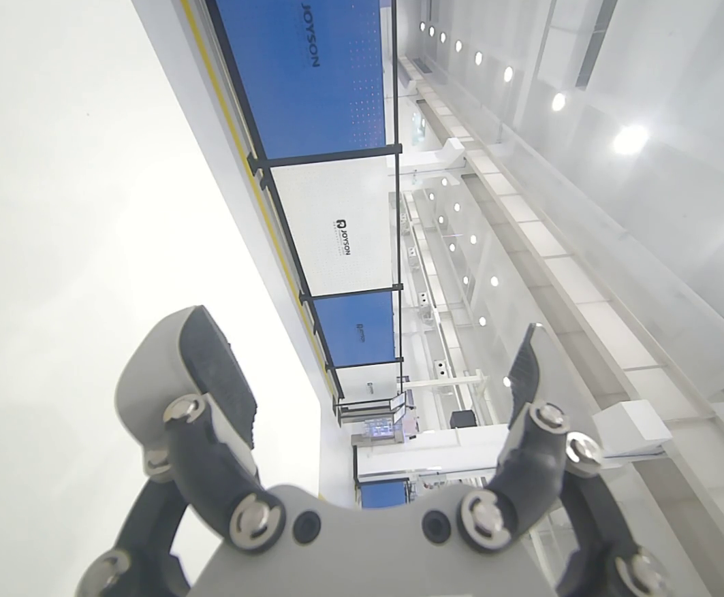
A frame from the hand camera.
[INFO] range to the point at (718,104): 258.4 centimetres
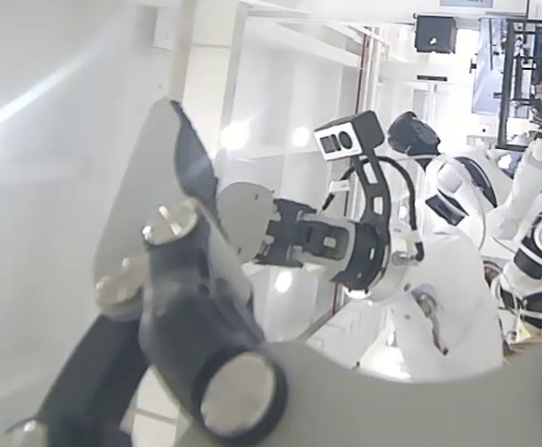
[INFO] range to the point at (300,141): 824.3 centimetres
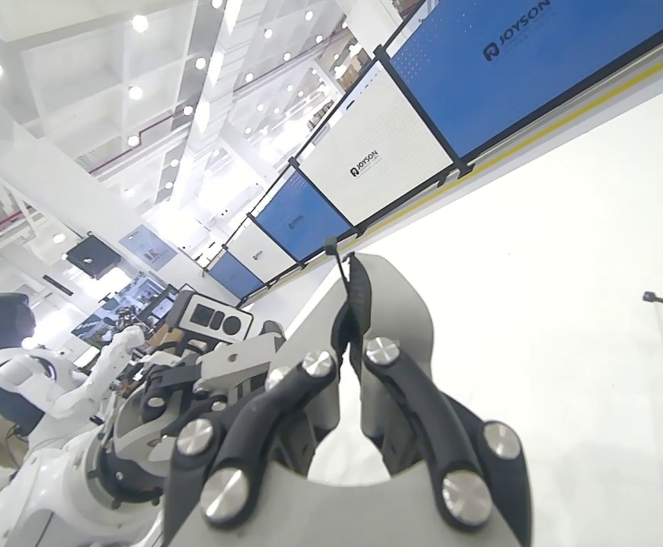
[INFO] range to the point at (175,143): 705.0 centimetres
